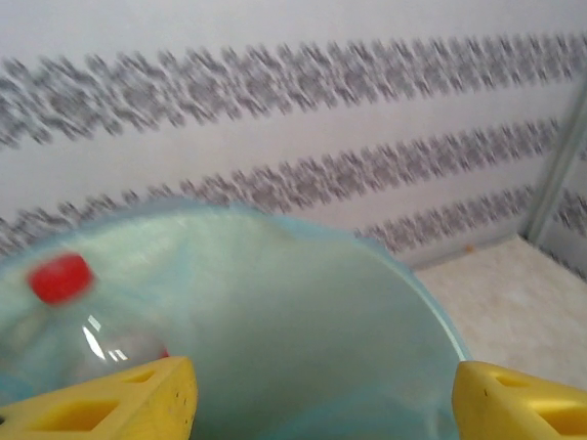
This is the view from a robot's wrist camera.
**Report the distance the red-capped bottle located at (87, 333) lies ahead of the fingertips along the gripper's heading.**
13.2 cm

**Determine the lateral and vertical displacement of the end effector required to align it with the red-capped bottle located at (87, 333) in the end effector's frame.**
left 15.2 cm; down 9.9 cm

